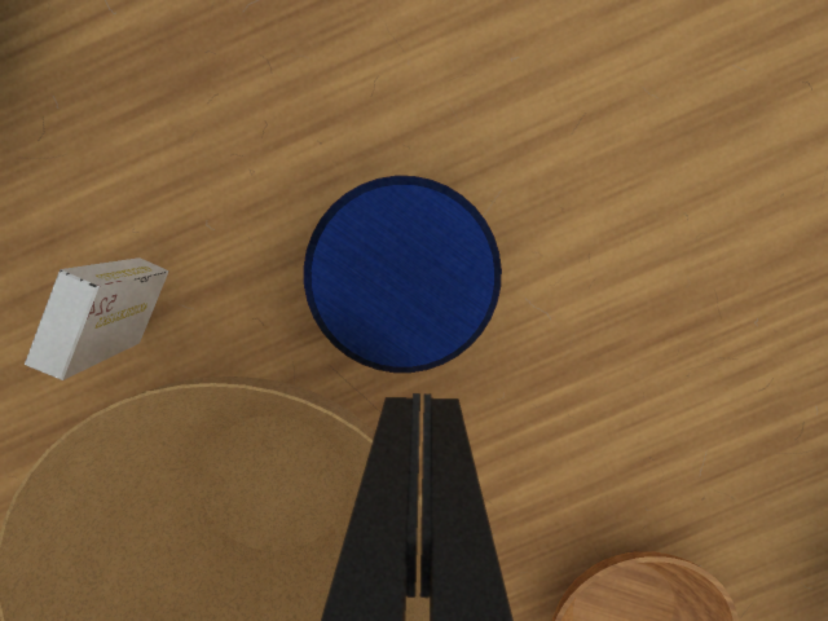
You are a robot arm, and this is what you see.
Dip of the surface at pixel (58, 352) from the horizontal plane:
0°
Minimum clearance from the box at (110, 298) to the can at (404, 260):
7 cm
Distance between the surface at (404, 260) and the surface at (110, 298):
12 cm
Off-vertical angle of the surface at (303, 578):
39°
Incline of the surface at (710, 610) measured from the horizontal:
54°
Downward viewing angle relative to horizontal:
80°
